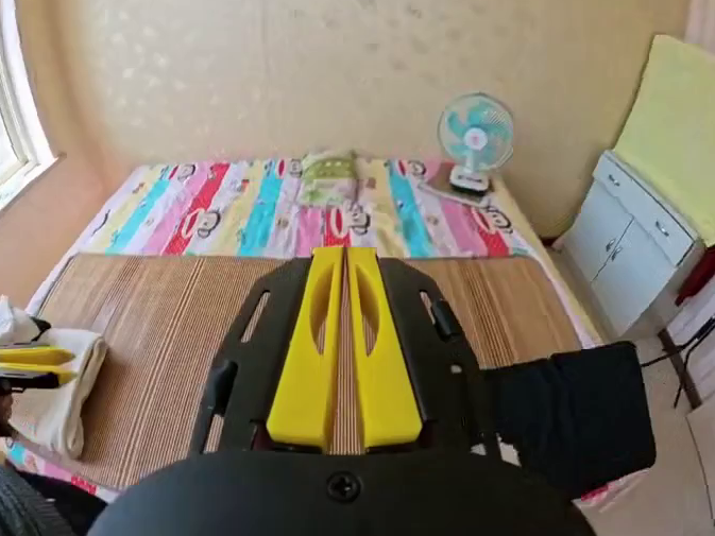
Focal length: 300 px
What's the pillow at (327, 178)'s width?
Around 0.3 meters, I'd say.
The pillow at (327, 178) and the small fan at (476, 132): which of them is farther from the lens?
Looks like the pillow.
